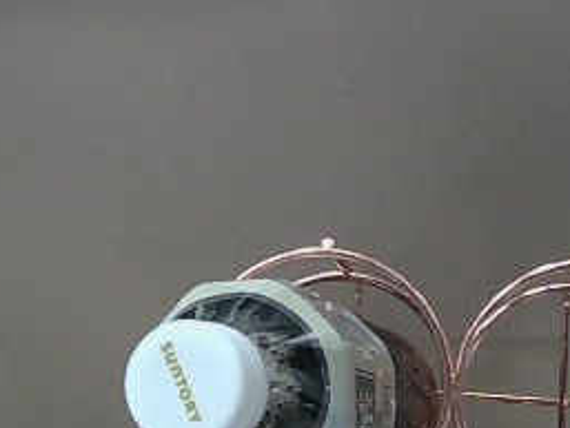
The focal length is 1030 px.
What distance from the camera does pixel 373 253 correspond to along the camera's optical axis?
0.47m

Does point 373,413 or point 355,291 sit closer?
point 373,413

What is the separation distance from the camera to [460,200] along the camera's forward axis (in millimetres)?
468

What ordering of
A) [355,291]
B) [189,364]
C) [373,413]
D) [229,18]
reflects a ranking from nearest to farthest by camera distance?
1. [189,364]
2. [373,413]
3. [355,291]
4. [229,18]

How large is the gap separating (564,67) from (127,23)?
0.673 feet

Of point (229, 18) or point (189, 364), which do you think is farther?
point (229, 18)

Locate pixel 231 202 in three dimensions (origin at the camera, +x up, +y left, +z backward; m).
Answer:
(0.005, 0.024, -0.477)

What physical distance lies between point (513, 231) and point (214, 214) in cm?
13.6

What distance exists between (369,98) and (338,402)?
0.23m

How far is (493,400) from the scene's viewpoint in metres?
0.45

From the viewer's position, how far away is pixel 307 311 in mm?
288

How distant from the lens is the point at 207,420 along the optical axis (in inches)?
9.84

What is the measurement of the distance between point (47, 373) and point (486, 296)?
0.20 meters

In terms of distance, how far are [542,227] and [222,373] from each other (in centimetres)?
25.1

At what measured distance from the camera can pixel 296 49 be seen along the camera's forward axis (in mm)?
490

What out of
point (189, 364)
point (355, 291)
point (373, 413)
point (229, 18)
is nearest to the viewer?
point (189, 364)

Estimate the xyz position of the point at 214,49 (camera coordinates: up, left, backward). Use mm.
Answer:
(76, 33, -494)

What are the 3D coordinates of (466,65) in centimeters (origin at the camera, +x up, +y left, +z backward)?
(6.8, -8.4, -48.1)

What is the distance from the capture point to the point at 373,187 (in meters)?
0.47

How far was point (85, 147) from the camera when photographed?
1.605ft

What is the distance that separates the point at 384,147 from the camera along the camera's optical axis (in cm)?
47.7

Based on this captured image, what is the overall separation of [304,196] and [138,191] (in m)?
0.08

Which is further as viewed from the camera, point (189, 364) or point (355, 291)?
point (355, 291)
